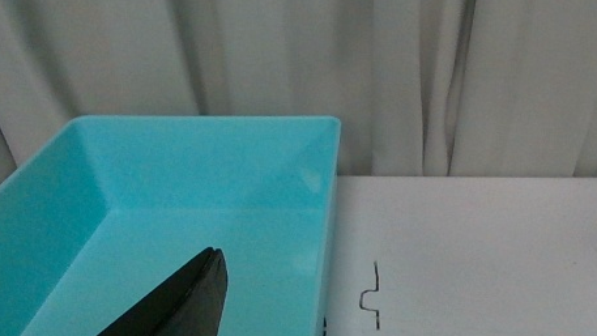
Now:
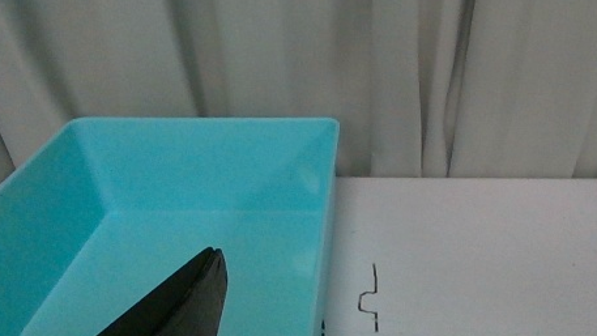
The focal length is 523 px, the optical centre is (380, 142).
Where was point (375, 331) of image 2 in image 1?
[377, 329]
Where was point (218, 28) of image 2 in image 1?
[220, 26]
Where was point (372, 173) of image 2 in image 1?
[374, 171]
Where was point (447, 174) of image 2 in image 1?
[448, 173]
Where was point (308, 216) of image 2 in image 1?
[310, 215]
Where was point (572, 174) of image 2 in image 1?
[573, 173]
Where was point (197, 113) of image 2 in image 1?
[199, 111]
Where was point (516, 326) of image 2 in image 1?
[518, 324]
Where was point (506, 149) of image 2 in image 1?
[507, 148]
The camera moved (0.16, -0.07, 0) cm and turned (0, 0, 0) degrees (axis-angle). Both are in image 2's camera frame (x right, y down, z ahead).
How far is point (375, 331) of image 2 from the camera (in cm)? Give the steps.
Same point in image 1: (377, 329)
Lens distortion: small
With the camera's turn undone = (377, 329) rotated by (0, 0, 0) degrees = (377, 329)
Shift in x = 377 - 375 = 2 px, too small to triangulate
Depth: about 40.0 cm
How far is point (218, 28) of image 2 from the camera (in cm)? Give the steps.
Same point in image 1: (220, 26)
Lens distortion: small
With the camera's turn undone = (220, 26) rotated by (0, 0, 0) degrees = (220, 26)
Shift in x = 220 - 218 = 2 px, too small to triangulate
Depth: about 46.5 cm
